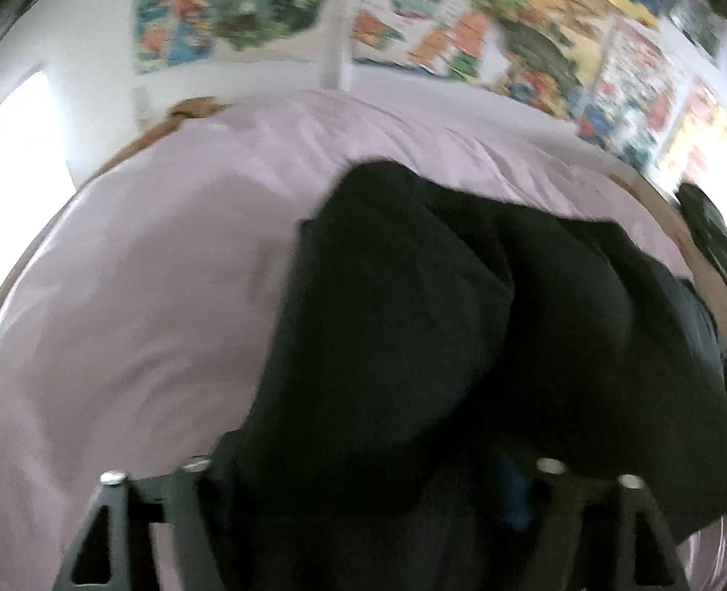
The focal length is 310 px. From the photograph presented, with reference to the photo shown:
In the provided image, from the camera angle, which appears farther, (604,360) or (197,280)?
(197,280)

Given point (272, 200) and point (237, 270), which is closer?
point (237, 270)

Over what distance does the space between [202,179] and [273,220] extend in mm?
107

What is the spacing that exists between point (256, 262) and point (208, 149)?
0.701ft

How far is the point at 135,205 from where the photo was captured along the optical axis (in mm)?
245

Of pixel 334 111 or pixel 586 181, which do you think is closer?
pixel 334 111

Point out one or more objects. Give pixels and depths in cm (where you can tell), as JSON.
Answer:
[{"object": "large black garment", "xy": [471, 343]}, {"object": "pale pink bed sheet", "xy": [142, 307], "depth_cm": 18.2}]

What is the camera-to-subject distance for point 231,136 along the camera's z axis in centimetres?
35.0

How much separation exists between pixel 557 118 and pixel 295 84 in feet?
1.89

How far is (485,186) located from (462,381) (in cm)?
38.5

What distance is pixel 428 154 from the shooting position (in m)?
0.42

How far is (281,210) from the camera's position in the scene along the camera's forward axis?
289mm

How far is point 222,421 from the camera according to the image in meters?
0.16

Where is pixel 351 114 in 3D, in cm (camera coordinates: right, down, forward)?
(-2.0, -28.6, 43.0)

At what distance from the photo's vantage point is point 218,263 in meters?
0.22

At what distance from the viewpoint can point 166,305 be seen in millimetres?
189

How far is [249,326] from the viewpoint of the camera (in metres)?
0.21

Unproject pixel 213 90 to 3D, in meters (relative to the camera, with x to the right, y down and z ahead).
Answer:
(-0.337, -0.470, 0.528)
